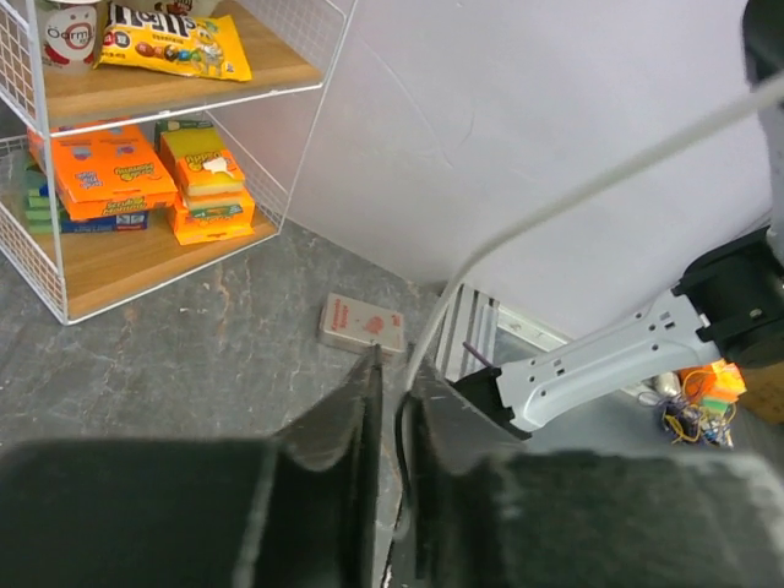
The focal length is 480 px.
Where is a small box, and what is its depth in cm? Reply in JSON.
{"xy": [355, 325], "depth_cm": 63.7}
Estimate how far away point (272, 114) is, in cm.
65.7
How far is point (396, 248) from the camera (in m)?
0.770
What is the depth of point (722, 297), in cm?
39.6
